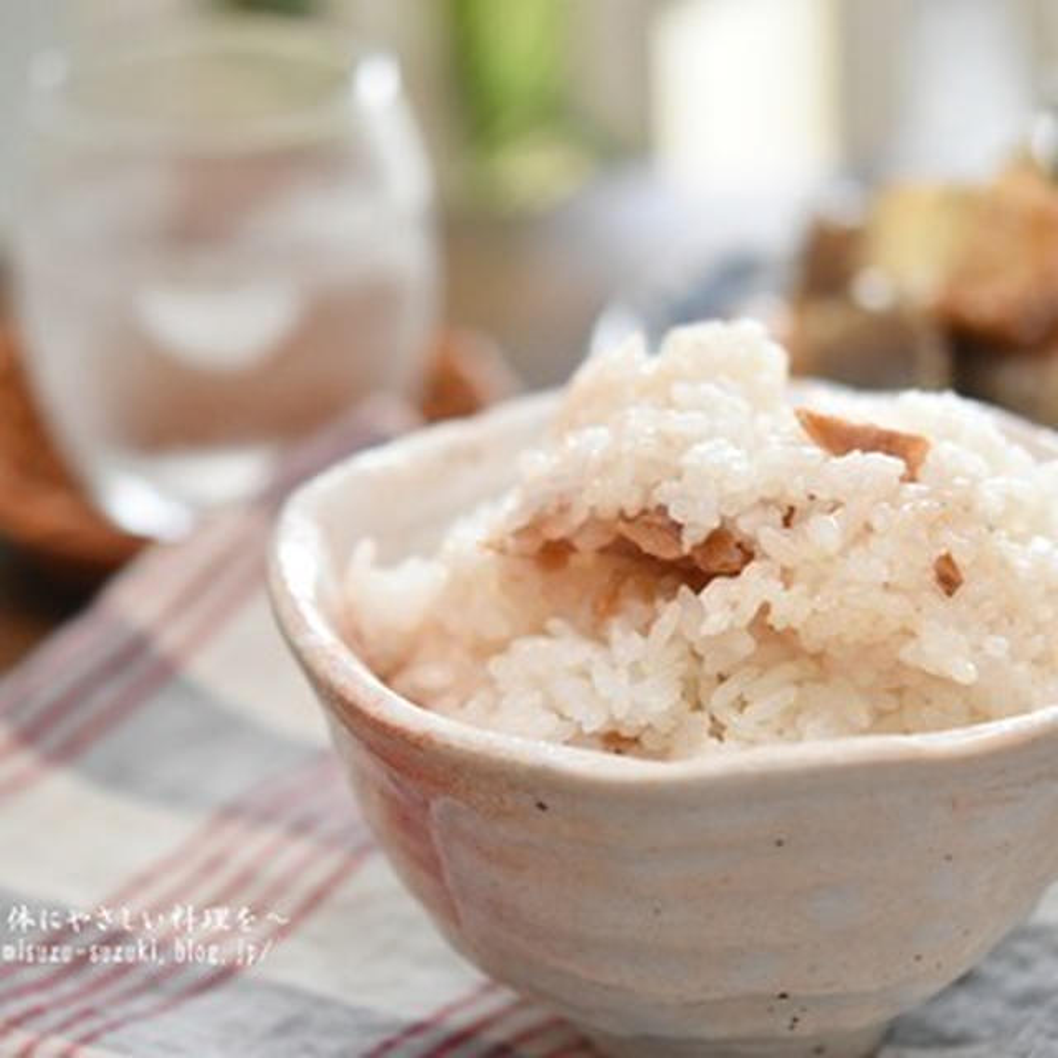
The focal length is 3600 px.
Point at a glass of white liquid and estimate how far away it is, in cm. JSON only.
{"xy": [217, 255], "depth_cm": 64.7}
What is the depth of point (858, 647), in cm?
41.2
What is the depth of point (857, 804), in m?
0.401
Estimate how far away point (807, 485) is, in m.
0.417
